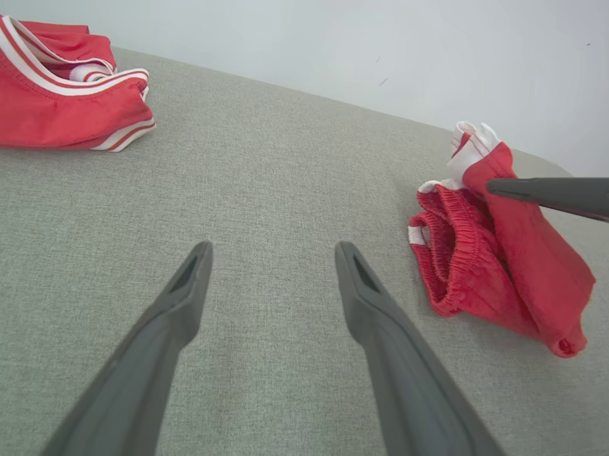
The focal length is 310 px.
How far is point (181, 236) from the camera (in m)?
0.217
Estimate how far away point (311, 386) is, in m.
0.188
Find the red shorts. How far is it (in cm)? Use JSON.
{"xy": [499, 265], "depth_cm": 21.4}
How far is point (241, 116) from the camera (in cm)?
33.3
